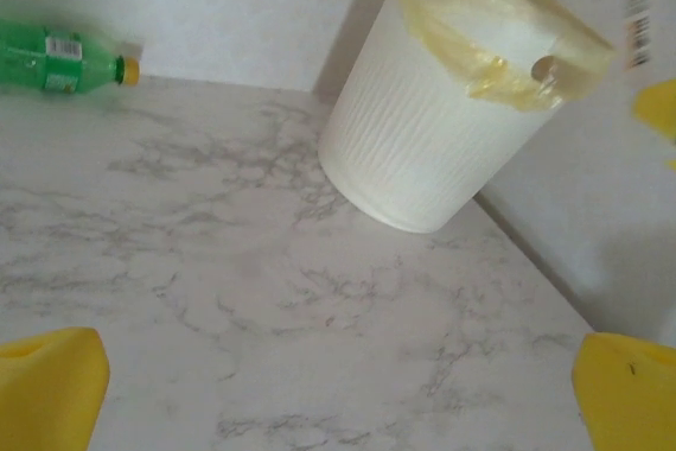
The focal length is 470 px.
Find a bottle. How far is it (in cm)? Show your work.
Location: (0, 51)
Edge pixels: (43, 88), (50, 29)
Size in the image = √((50 − 43)² + (88 − 29)²) = 59 px
True size ≈ 5.8 cm
Depth = focal length × true size / size in the image = 470 × 5.8 / 59 = 46.2 cm
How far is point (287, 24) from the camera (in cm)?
65.1
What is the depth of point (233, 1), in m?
0.579
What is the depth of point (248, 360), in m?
0.372
